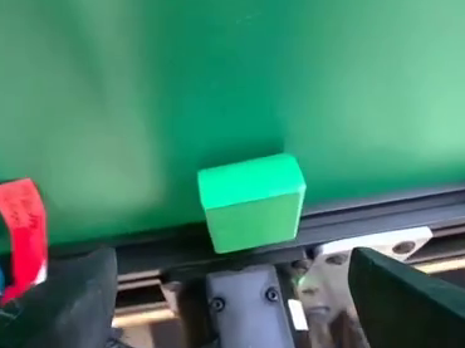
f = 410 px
Query: Suppose the thin red block near 19,225 stays put and the green block near 251,201 gets nudged toward it. Seen from the camera, does the green block near 251,201 slide left or right?
[A] left
[B] right
Result: [A] left
Query: Suppose the robot picks up the thin red block near 19,225, then the green block near 251,201. Which way does its hand move between the picks, left or right?
[A] right
[B] left
Result: [A] right
